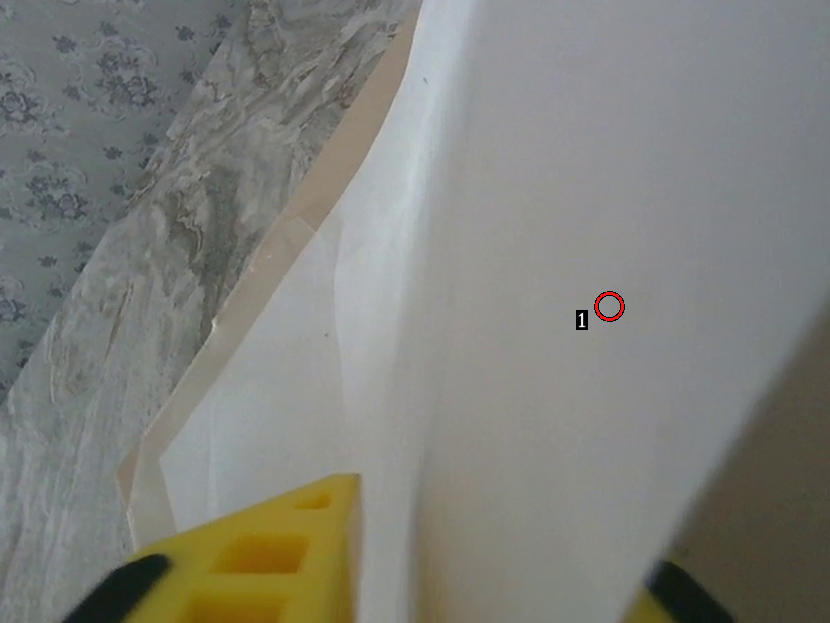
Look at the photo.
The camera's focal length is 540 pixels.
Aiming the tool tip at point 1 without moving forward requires 5.3cm to the right and 1.3cm up.
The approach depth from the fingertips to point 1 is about 4.8cm.
